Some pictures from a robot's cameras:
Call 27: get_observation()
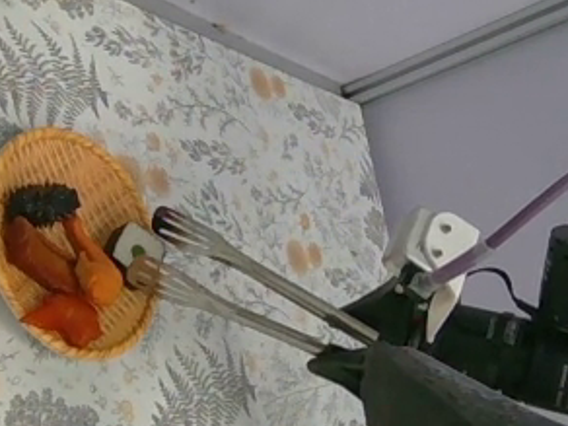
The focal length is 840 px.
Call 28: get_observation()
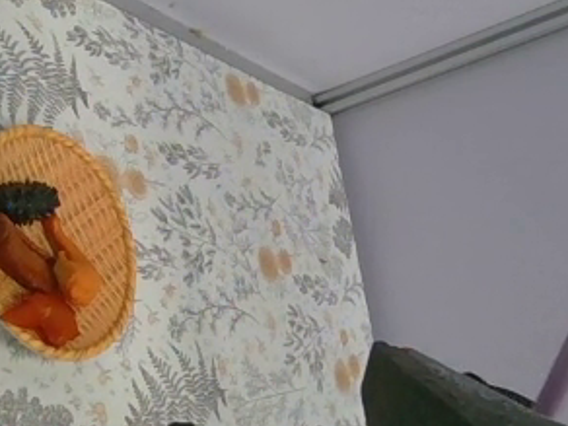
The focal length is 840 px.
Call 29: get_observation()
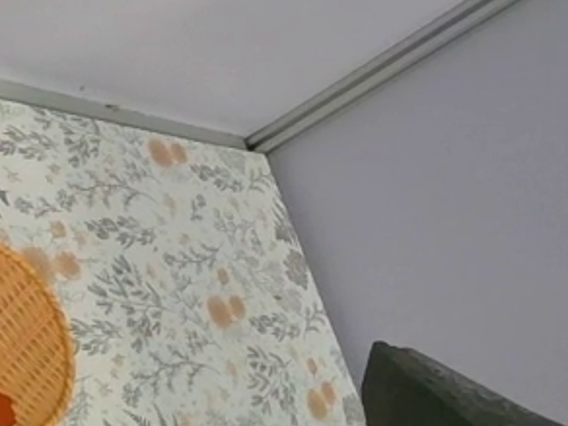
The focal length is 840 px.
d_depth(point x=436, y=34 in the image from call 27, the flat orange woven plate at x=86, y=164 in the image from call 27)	0.45 m
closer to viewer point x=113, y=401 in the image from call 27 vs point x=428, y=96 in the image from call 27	point x=113, y=401 in the image from call 27
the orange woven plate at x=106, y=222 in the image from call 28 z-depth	0.66 m
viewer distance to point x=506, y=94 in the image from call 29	1.07 m
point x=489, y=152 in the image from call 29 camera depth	1.08 m
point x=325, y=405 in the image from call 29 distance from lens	1.04 m
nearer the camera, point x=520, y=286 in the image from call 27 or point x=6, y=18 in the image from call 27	point x=6, y=18 in the image from call 27
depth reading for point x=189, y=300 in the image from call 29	0.90 m
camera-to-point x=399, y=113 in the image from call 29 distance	1.14 m
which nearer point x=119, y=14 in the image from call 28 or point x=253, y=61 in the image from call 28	point x=119, y=14 in the image from call 28
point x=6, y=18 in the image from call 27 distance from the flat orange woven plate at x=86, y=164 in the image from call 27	0.13 m
